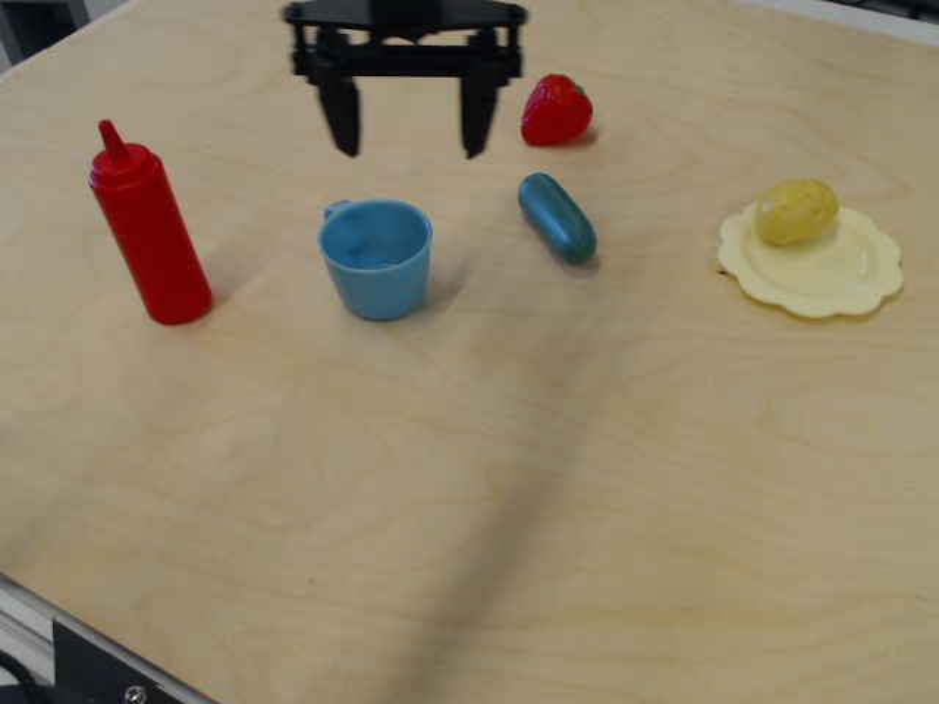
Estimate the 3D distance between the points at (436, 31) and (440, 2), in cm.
2.1
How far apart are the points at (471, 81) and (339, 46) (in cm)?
6.1
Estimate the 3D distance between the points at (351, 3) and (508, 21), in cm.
6.8
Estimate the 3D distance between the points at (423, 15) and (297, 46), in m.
0.059
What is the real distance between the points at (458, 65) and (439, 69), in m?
0.009
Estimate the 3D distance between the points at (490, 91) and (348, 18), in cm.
6.7
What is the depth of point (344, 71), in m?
0.380
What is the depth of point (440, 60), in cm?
38.8
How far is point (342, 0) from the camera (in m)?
0.382
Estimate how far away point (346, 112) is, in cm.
39.7
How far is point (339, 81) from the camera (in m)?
0.384
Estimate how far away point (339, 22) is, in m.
0.371
